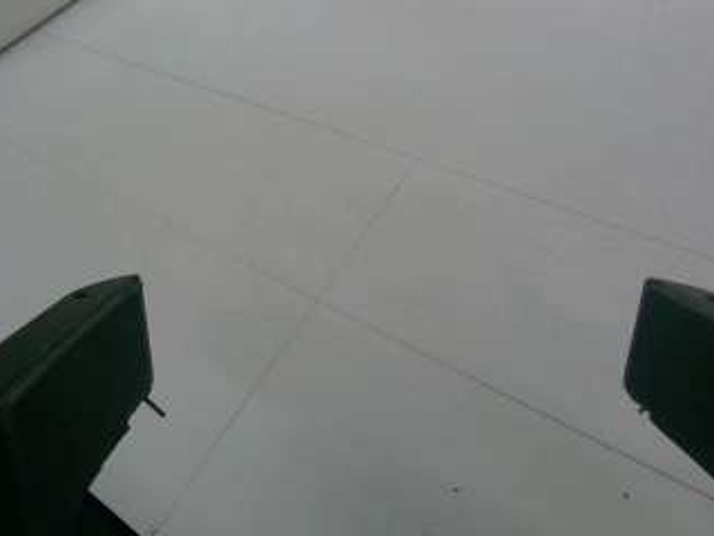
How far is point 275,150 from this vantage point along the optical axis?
10.47 inches

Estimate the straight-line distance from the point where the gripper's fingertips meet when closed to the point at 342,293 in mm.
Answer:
103

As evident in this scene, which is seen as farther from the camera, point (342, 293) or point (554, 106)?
point (554, 106)

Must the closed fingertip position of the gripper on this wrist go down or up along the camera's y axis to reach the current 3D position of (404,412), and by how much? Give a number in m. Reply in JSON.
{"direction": "down", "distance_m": 0.048}

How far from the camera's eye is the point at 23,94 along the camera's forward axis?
319mm

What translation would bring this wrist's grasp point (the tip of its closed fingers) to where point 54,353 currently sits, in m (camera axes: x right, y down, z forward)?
(-0.045, 0.005, -0.050)

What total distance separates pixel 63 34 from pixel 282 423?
34.6 cm

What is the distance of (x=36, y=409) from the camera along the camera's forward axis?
5.8cm

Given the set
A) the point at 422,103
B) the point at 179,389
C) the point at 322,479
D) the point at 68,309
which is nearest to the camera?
the point at 68,309

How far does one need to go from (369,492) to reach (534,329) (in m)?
0.090

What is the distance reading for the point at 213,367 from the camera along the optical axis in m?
0.203

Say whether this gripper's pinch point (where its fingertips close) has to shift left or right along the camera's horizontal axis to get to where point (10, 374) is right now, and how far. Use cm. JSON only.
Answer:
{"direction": "left", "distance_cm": 4.8}

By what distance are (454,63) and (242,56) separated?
0.137m

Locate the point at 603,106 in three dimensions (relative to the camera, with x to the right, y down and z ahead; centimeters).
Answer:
(13.0, -8.5, 25.9)

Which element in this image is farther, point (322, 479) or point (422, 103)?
point (422, 103)

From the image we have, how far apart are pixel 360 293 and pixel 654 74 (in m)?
0.205

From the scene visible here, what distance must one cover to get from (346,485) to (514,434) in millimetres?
63

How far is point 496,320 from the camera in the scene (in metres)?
0.201

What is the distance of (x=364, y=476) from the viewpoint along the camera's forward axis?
0.573 feet

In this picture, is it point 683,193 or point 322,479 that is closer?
point 322,479

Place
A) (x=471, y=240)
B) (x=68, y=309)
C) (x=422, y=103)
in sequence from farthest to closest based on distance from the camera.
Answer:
(x=422, y=103) > (x=471, y=240) > (x=68, y=309)

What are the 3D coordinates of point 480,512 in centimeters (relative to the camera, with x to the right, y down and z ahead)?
(4.2, 8.3, 16.5)

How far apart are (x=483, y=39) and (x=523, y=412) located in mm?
228

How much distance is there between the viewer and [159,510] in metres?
0.176

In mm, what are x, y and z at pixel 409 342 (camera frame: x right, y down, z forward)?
(21, 31, 200)

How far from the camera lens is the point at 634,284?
0.203 m

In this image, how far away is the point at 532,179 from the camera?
0.778 ft
